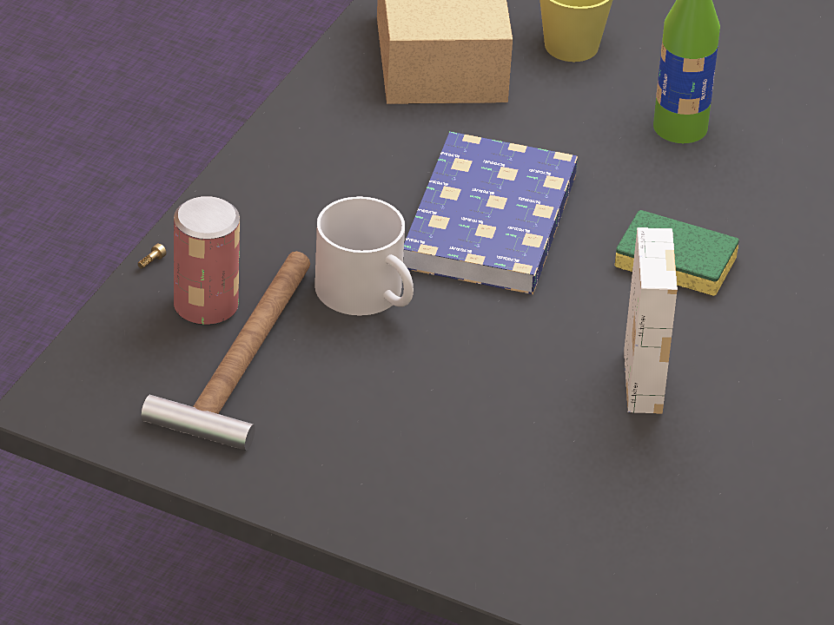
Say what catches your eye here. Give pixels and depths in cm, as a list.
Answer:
- sponge (692,252): 382.5 cm

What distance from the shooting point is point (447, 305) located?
3.783m

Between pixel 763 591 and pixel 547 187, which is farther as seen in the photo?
pixel 547 187

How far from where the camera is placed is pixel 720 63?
4.119m

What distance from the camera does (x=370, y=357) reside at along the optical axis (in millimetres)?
3717

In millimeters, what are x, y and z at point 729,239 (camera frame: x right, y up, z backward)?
(327, 77, -3844)

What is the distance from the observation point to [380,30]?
4.112 metres

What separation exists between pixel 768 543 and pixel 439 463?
33.1 cm

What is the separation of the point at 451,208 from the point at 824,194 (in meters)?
0.413

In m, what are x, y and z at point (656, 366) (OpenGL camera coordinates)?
(0.236, -0.054, -3.630)

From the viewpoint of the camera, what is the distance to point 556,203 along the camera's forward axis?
12.711 ft

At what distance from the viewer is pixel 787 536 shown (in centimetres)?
354.5

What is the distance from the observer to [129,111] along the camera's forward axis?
510.0cm

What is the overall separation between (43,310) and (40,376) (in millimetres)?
1109

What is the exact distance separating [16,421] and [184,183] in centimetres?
139.6

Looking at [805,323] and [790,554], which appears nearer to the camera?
[790,554]

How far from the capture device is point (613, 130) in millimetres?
4017
